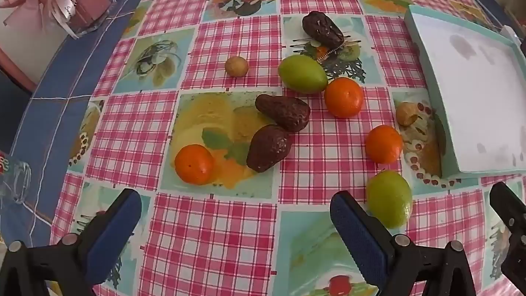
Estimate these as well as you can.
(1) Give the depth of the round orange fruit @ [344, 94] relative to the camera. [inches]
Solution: roughly 7.3 in
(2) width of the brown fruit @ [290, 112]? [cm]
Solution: roughly 2.7 cm
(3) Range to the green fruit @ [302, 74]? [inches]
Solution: roughly 8.1 in
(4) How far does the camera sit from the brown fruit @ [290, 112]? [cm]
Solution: roughly 19.3 cm
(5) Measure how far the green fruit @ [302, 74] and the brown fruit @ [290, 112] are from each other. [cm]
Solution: roughly 4.3 cm
